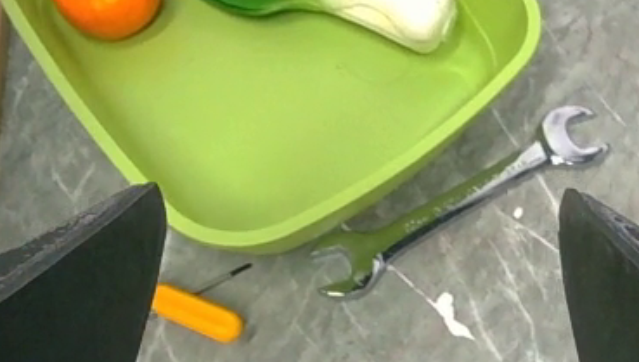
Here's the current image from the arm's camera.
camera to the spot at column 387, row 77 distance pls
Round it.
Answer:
21 inches.
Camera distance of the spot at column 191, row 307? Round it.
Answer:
18 inches.
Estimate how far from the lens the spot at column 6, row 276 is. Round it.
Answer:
4 inches.
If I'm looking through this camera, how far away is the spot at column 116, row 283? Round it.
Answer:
5 inches.
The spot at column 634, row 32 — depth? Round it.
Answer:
21 inches.
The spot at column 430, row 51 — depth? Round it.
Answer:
21 inches.
